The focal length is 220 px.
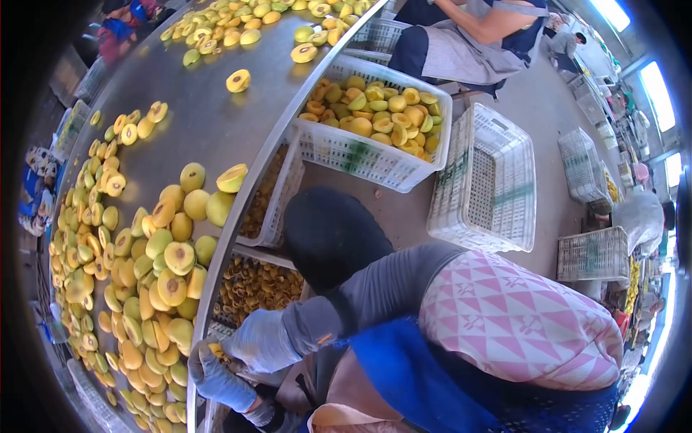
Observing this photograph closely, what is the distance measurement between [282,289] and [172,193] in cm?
49.3

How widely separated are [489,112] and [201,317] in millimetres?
1082

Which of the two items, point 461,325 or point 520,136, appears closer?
point 461,325

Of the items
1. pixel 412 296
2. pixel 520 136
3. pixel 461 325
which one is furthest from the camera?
pixel 520 136

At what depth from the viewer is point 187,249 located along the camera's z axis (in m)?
0.319

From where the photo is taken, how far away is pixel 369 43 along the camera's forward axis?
86.6 cm

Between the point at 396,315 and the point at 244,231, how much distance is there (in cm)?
55.0

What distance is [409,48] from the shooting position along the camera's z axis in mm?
519

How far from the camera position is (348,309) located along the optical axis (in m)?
0.273

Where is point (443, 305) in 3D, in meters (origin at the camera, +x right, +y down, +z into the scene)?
(0.085, 0.081, 0.194)

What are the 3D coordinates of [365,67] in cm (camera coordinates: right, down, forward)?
(3.5, -55.6, 65.4)

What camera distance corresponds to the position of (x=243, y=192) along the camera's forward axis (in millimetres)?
349

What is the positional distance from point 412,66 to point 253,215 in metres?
0.718

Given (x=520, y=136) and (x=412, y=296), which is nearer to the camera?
(x=412, y=296)

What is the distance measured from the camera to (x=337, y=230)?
12.21 inches

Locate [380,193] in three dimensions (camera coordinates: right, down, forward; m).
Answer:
(0.094, -0.111, 0.854)

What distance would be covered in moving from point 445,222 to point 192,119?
832 mm

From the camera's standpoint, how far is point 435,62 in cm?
55.1

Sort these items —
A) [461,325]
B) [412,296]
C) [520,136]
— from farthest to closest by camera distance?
[520,136], [412,296], [461,325]

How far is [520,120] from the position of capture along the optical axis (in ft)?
3.555

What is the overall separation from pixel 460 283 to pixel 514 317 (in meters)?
0.083

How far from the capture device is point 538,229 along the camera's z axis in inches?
38.80
